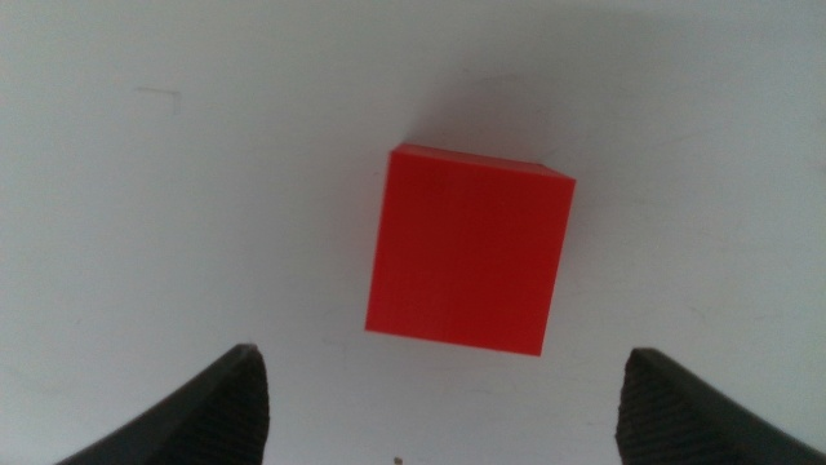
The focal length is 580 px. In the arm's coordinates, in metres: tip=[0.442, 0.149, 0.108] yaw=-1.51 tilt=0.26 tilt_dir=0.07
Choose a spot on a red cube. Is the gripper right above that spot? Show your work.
Red cube: pixel (474, 211)
Where the gripper would land: (434, 342)
Offset right in the picture: about 0.010 m
Offset up in the picture: about 0.035 m
Picture right, in the arm's axes = (cos(yaw), sin(yaw)) = (cos(-1.51), sin(-1.51)) = (0.061, -0.998)
Picture up, in the arm's axes = (-sin(yaw), cos(yaw)) = (0.998, 0.061)
Move = offset right * picture right + offset up * picture up = 0.010 * (0.061, -0.998) + 0.035 * (0.998, 0.061) = (0.036, -0.008) m
New position = tip + move = (0.442, 0.149) + (0.036, -0.008) = (0.478, 0.141) m
Distance to move = sqrt(0.036^2 + (-0.008)^2) = 0.037 m
Lined up (within 0.02 m)? 0.037 >= 0.02, so no
